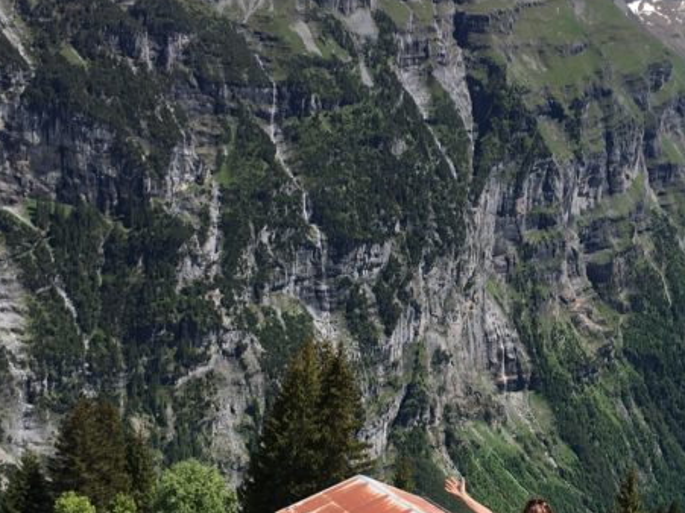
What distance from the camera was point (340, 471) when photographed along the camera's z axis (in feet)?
207

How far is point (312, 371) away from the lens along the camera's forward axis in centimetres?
6412

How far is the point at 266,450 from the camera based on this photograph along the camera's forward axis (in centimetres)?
6292

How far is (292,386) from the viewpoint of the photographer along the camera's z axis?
63.3 metres

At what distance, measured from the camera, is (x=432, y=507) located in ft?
142
